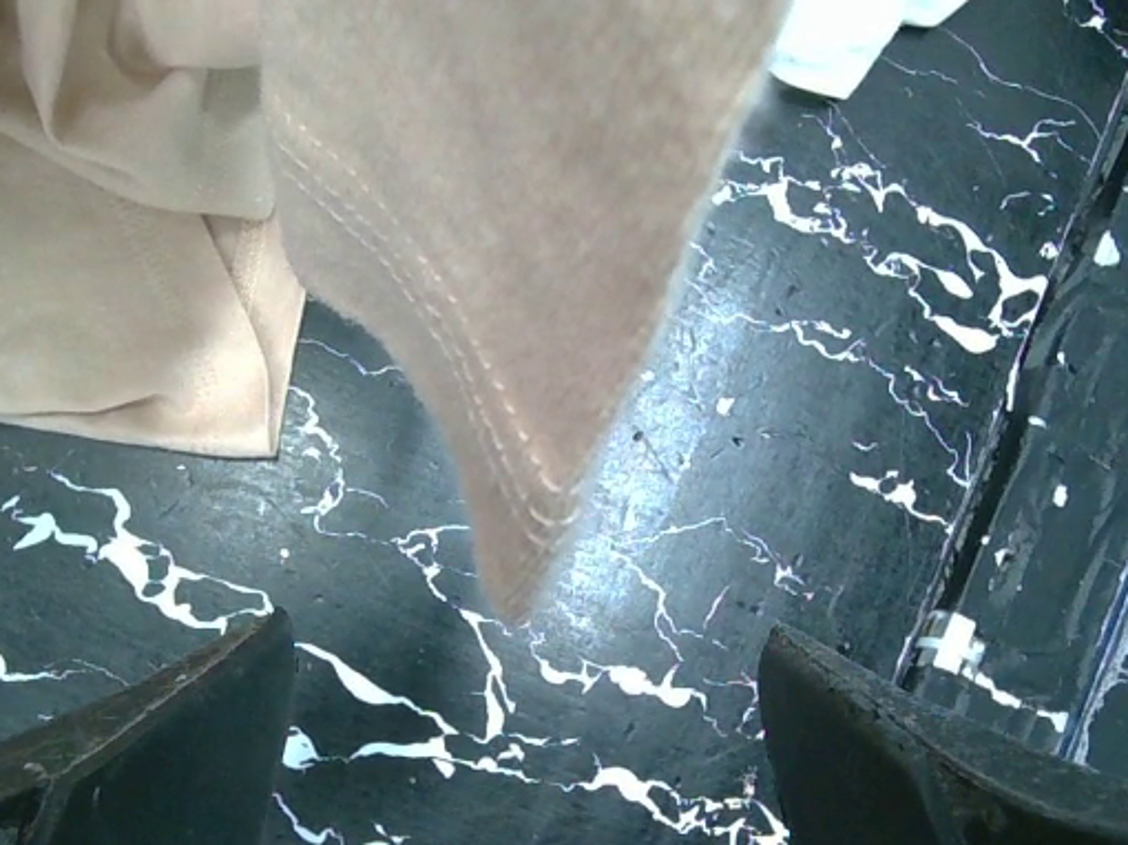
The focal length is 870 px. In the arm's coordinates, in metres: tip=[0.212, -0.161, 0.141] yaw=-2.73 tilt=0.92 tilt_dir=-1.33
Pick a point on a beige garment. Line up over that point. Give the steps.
Beige garment: at (85, 182)
Spot straight below the gripper: (438, 607)
Offset right in the image ≈ -0.104 m
Offset up in the image ≈ 0.123 m
Image right, in the arm's axes = (cos(yaw), sin(yaw)) = (cos(-2.73), sin(-2.73)) = (-0.916, -0.400)
Image up, in the arm's axes = (-sin(yaw), cos(yaw)) = (0.400, -0.916)
Move = offset right × image right + offset up × image up = -0.104 × (-0.916, -0.400) + 0.123 × (0.400, -0.916) = (0.144, -0.071) m
New position = tip + move = (0.212, -0.161) + (0.144, -0.071) = (0.356, -0.232) m
Distance to move = √(0.144² + (-0.071)²) = 0.161 m
Lined up before moving (within 0.02 m)? 0.161 ≥ 0.02, so no
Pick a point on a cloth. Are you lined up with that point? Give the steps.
Cloth: at (830, 43)
Spot straight below the gripper: (438, 607)
Offset right in the image ≈ 0.127 m
Offset up in the image ≈ 0.189 m
Image right, in the arm's axes = (cos(yaw), sin(yaw)) = (cos(-2.73), sin(-2.73)) = (-0.916, -0.400)
Image up, in the arm's axes = (-sin(yaw), cos(yaw)) = (0.400, -0.916)
Move = offset right × image right + offset up × image up = 0.127 × (-0.916, -0.400) + 0.189 × (0.400, -0.916) = (-0.041, -0.224) m
New position = tip + move = (0.212, -0.161) + (-0.041, -0.224) = (0.171, -0.385) m
Distance to move = √((-0.041)² + (-0.224)²) = 0.228 m
Lined up (within 0.02 m)? 0.228 ≥ 0.02, so no
